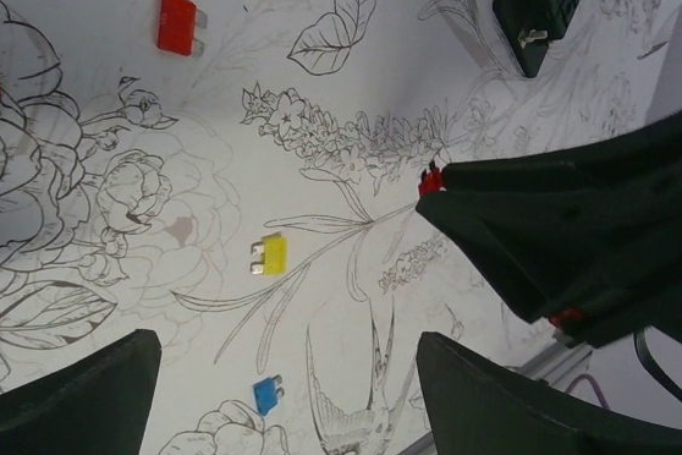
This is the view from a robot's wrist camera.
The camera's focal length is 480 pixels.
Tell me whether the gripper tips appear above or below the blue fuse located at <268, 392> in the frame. above
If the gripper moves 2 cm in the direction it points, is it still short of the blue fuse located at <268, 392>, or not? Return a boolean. true
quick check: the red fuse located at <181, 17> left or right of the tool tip left
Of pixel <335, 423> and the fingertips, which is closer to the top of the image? the fingertips
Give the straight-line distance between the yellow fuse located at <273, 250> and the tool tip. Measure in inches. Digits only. 3.7
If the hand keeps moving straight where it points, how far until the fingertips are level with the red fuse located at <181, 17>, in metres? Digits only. 0.103
